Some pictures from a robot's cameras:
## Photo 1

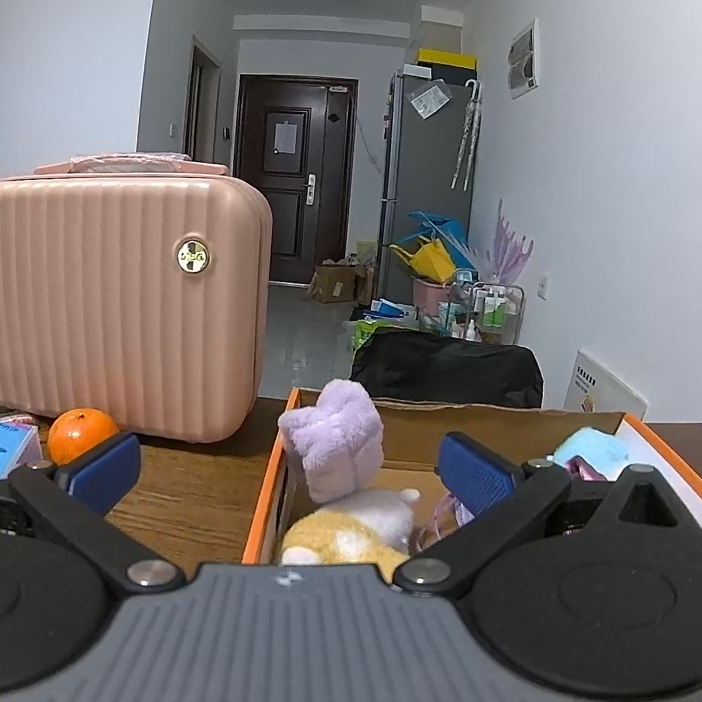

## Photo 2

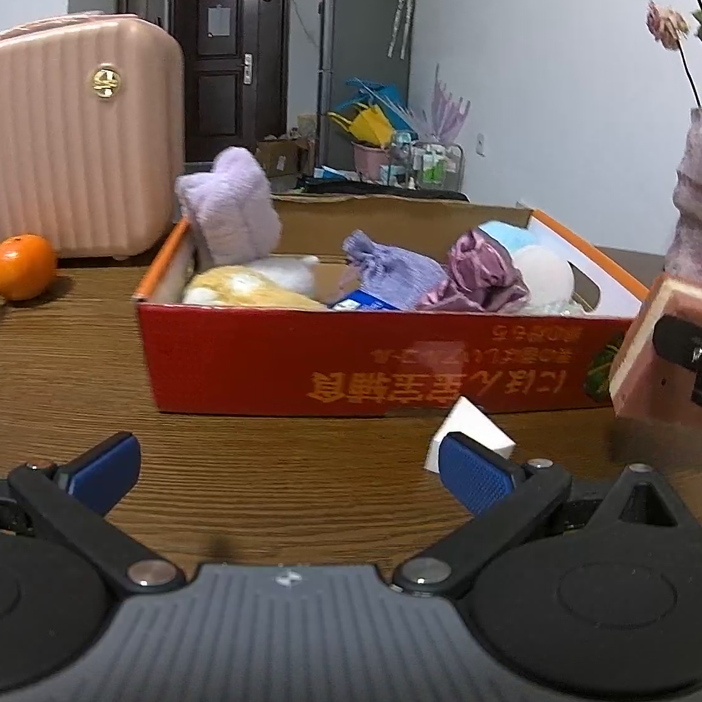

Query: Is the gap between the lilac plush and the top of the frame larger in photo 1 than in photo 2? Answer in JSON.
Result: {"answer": "yes"}
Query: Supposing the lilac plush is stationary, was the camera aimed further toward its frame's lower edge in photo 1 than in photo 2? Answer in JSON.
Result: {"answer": "no"}
